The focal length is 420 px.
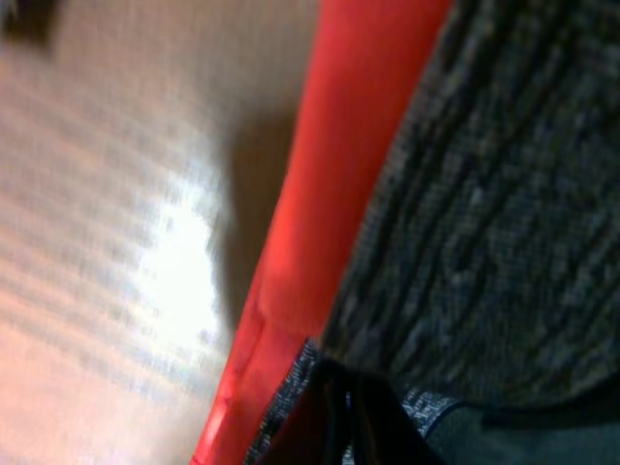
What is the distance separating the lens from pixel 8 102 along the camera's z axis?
83 millimetres

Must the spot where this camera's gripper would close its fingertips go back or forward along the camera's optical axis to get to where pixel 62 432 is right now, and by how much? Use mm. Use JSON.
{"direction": "forward", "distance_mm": 18}

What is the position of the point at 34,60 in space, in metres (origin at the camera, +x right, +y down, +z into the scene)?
(-0.050, -0.031, 0.080)

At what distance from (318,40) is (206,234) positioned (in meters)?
0.045

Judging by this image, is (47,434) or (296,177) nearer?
(296,177)

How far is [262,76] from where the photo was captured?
0.079m

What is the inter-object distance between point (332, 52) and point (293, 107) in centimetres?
1.3

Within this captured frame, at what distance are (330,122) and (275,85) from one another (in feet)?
0.043

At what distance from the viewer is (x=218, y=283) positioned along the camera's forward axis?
9.4 cm

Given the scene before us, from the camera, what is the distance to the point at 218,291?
9.5cm

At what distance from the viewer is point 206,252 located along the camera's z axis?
0.092 m

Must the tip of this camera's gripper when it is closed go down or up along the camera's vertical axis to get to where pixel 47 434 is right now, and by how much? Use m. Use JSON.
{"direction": "down", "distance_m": 0.018}

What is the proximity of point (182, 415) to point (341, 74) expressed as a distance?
0.295 feet

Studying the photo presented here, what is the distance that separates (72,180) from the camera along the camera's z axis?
0.289 feet

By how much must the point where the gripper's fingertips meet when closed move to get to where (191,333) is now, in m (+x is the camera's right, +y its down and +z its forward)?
(-0.035, -0.010, 0.005)

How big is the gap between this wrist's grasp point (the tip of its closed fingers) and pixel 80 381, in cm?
6.4

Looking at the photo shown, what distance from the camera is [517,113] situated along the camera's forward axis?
0.211 ft

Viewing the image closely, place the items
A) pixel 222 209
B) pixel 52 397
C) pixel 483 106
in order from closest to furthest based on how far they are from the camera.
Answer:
1. pixel 483 106
2. pixel 222 209
3. pixel 52 397

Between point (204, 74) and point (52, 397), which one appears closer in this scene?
point (204, 74)

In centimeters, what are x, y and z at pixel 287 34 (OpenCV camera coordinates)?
(-0.4, -3.6, 7.6)

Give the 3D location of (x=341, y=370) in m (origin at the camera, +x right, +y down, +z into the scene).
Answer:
(0.006, 0.027, 0.081)

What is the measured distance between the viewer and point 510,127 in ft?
0.214

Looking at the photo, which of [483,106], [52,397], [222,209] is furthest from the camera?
[52,397]

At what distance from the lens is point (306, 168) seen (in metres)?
0.080

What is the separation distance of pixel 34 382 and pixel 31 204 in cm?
4.7

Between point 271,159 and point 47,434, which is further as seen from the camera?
point 47,434

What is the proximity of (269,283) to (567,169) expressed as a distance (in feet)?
0.197
